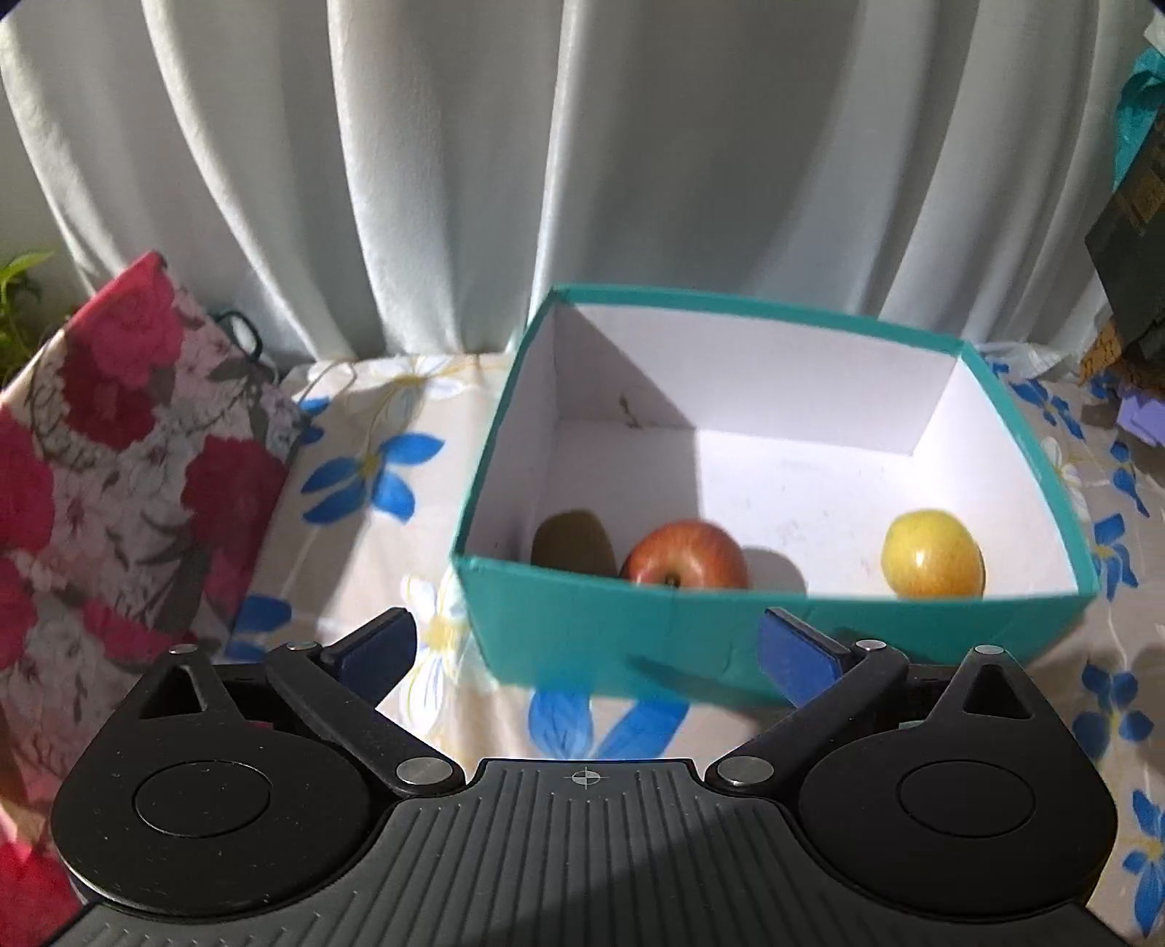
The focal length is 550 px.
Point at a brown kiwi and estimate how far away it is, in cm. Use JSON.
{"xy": [572, 540], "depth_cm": 28.0}
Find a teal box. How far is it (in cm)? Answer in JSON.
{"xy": [786, 425], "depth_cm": 37.1}
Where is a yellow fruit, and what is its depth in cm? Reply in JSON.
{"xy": [932, 557], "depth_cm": 25.1}
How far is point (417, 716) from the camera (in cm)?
24.5
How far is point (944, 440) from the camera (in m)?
0.325
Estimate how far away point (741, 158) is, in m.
0.355
